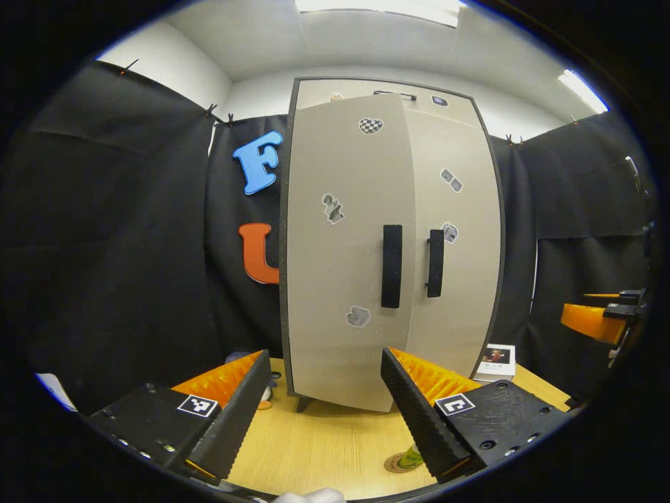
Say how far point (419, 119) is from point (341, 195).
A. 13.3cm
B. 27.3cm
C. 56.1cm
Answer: B
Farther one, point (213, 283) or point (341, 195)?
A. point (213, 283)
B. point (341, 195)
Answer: A
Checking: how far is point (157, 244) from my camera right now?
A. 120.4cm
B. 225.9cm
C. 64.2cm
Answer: C
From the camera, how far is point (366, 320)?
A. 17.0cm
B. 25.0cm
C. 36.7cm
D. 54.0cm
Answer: C
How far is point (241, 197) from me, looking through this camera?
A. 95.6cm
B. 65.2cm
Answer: A
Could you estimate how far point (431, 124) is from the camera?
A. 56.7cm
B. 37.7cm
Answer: B
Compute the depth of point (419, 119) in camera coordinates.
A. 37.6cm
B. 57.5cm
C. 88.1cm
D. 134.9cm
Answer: A
